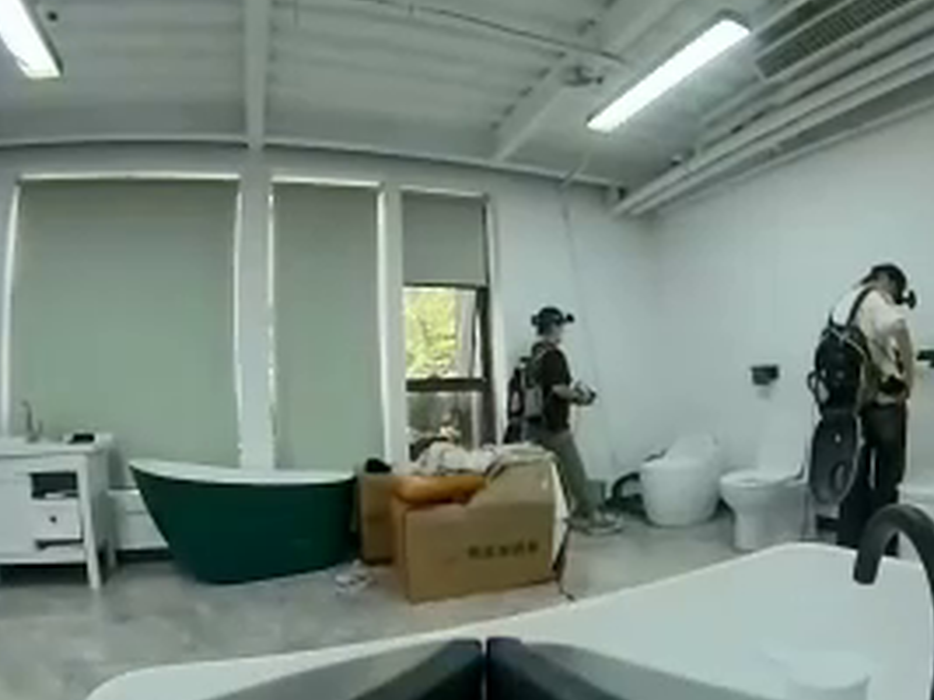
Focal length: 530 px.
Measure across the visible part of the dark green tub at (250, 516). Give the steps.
Physical span ≈ 106.8 cm
Edge pixels: (152, 519), (351, 530)
Apparent span = √((351 - 152)² + (530 - 519)²) = 199 px
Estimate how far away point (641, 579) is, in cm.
248.2
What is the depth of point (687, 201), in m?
3.84
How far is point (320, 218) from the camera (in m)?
3.41
